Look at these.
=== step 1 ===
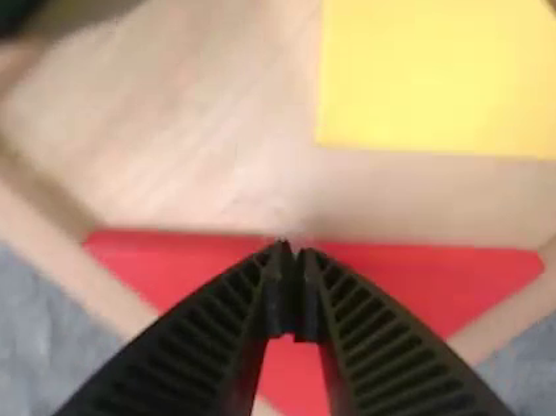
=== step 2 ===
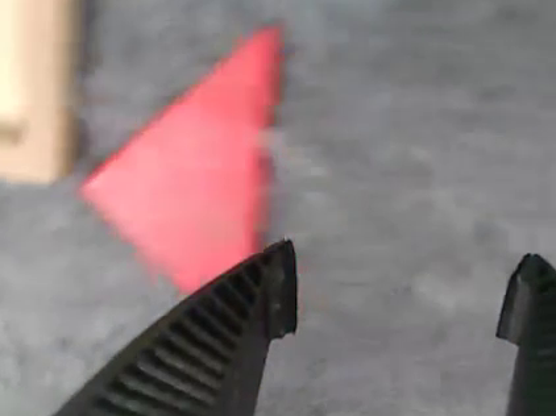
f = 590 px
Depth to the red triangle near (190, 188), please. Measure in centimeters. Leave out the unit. 17.0
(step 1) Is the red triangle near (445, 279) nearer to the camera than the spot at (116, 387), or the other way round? spot at (116, 387)
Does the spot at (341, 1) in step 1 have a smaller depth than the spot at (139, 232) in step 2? yes
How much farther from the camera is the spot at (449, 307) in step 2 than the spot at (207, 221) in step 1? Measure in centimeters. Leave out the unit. 5.0
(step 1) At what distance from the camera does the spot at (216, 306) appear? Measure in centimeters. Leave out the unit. 10.6
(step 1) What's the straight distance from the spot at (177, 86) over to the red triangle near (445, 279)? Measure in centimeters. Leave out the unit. 7.1
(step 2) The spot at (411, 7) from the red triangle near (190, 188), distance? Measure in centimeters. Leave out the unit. 7.8
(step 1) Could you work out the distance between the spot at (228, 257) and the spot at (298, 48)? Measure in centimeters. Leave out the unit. 4.7
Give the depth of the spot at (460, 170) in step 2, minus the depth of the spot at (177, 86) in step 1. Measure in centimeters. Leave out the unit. 4.7
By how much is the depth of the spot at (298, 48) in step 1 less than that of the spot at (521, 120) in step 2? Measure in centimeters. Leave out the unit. 4.4
